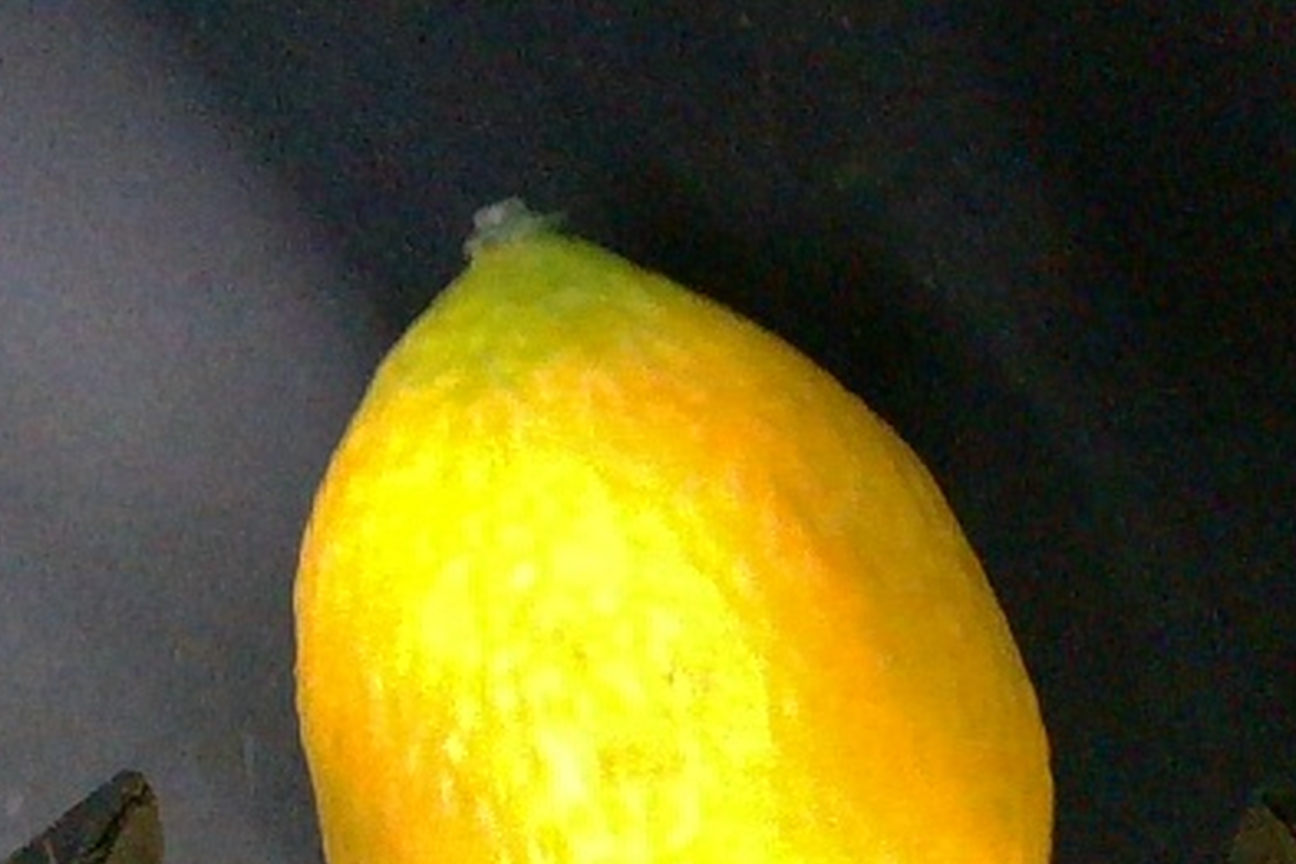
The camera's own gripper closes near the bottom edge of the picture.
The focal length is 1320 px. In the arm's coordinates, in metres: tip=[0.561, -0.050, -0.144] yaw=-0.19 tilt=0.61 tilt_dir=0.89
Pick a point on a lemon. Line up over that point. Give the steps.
Lemon: at (671, 717)
Going straight down, the gripper lands at: (691, 827)
Error right in the picture: about -0.005 m
Error up in the picture: about 0.009 m
Picture right, in the arm's axes = (cos(yaw), sin(yaw)) = (cos(-0.19), sin(-0.19)) = (0.982, -0.189)
Picture up, in the arm's axes = (-sin(yaw), cos(yaw)) = (0.189, 0.982)
Move = error right * picture right + error up * picture up = -0.005 * (0.982, -0.189) + 0.009 * (0.189, 0.982) = (-0.003, 0.010) m
New position = tip + move = (0.561, -0.050) + (-0.003, 0.010) = (0.558, -0.040) m
Distance to move = sqrt((-0.003)^2 + 0.010^2) = 0.010 m
Already lined up (within 0.02 m)? 0.010 < 0.02, so yes
